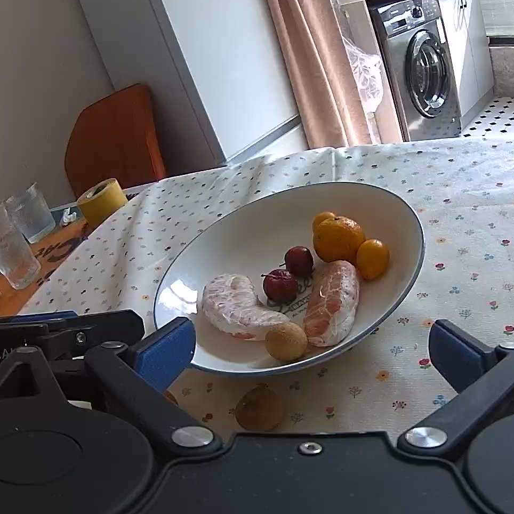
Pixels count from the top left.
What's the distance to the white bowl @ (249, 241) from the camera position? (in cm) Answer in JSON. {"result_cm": 35.9}
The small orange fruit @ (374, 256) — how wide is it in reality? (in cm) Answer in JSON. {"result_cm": 2.3}
